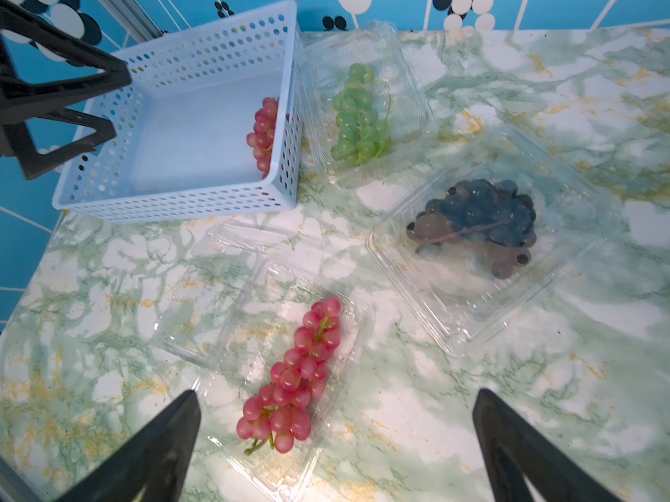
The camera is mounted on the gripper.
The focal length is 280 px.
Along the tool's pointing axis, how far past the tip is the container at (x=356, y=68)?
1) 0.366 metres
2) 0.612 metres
1
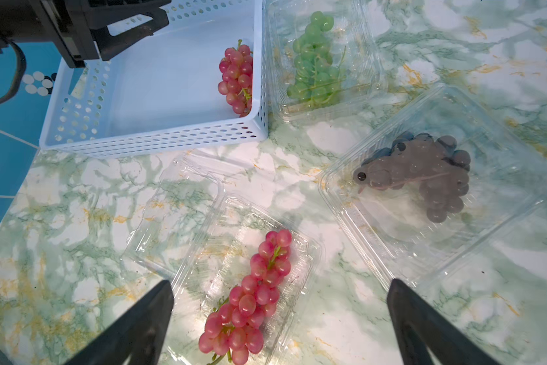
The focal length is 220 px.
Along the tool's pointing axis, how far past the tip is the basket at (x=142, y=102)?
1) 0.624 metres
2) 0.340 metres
2
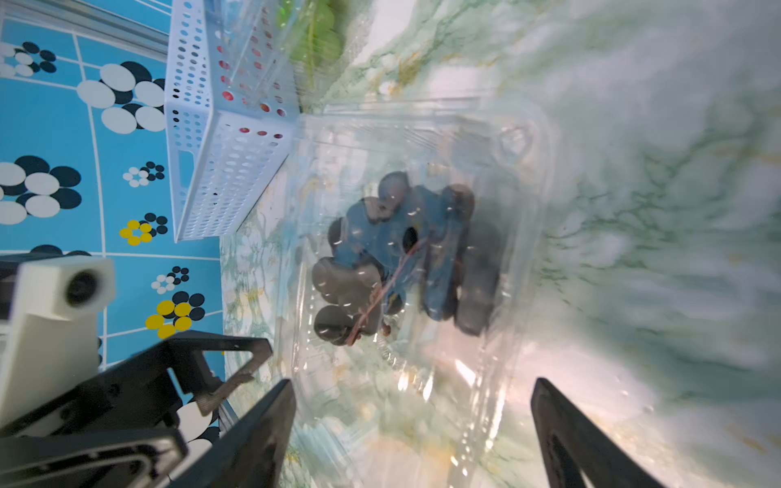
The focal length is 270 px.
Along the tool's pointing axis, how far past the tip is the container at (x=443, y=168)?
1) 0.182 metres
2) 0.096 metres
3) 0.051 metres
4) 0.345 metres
2
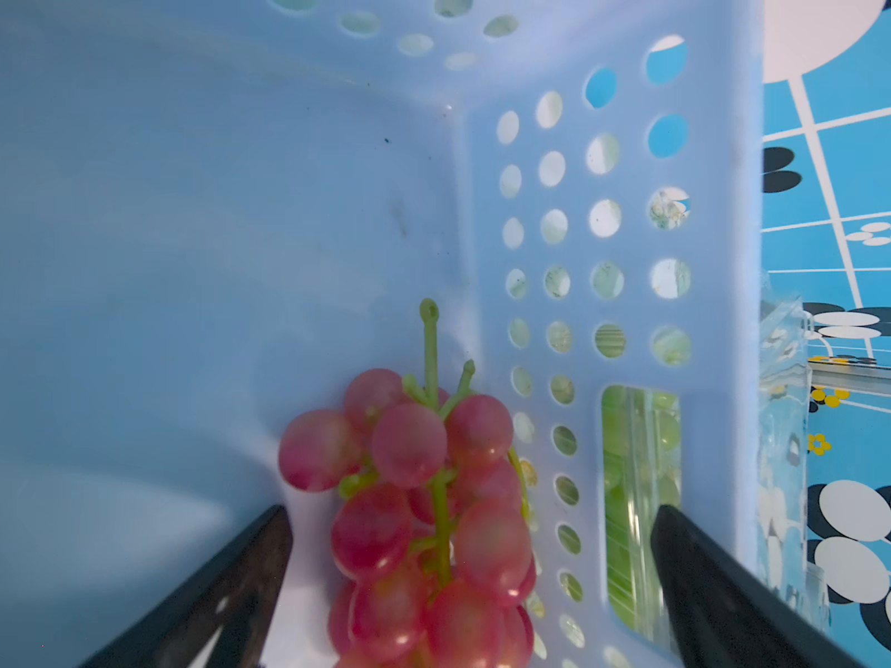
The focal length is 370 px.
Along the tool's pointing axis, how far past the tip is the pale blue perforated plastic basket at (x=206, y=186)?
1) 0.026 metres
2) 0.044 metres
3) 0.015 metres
1
